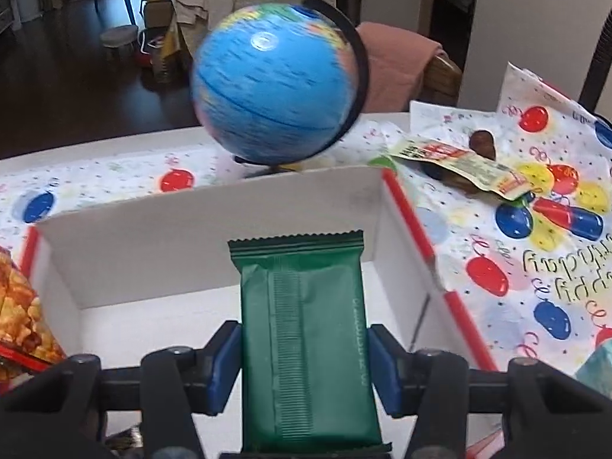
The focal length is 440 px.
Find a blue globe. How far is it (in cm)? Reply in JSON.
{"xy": [274, 83], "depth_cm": 30.9}
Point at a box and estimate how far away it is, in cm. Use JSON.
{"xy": [133, 278], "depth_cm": 35.6}
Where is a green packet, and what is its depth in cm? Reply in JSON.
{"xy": [308, 385], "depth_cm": 13.0}
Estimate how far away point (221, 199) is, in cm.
32.6
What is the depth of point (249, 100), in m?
0.315
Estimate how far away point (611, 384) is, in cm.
24.7
